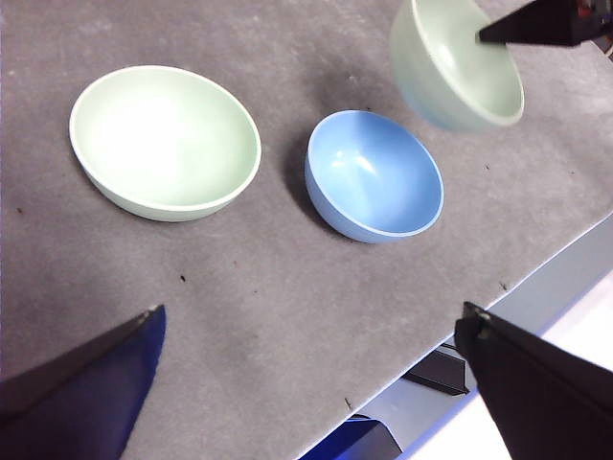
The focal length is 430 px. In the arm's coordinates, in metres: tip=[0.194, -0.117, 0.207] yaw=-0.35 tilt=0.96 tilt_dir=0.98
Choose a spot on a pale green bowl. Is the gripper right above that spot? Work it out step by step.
Pale green bowl: at (456, 64)
Where the gripper would land: (215, 422)
Error right in the picture ≈ 0.180 m
Error up in the picture ≈ 0.315 m
Picture right, in the arm's axes = (cos(yaw), sin(yaw)) = (cos(-0.35), sin(-0.35)) = (0.939, -0.343)
Picture up, in the arm's axes = (-sin(yaw), cos(yaw)) = (0.343, 0.939)
Move = error right × picture right + error up × picture up = 0.180 × (0.939, -0.343) + 0.315 × (0.343, 0.939) = (0.277, 0.234) m
New position = tip + move = (0.194, -0.117) + (0.277, 0.234) = (0.471, 0.117) m
Distance to move = √(0.277² + 0.234²) = 0.363 m
Lined up (within 0.02 m)? 0.363 ≥ 0.02, so no
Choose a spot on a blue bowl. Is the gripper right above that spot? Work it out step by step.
Blue bowl: at (374, 175)
Where the gripper would land: (215, 422)
Error right in the picture ≈ 0.134 m
Error up in the picture ≈ 0.239 m
Picture right, in the arm's axes = (cos(yaw), sin(yaw)) = (cos(-0.35), sin(-0.35)) = (0.939, -0.343)
Picture up, in the arm's axes = (-sin(yaw), cos(yaw)) = (0.343, 0.939)
Move = error right × picture right + error up × picture up = 0.134 × (0.939, -0.343) + 0.239 × (0.343, 0.939) = (0.208, 0.178) m
New position = tip + move = (0.194, -0.117) + (0.208, 0.178) = (0.402, 0.061) m
Distance to move = √(0.208² + 0.178²) = 0.274 m
Lined up (within 0.02 m)? 0.274 ≥ 0.02, so no
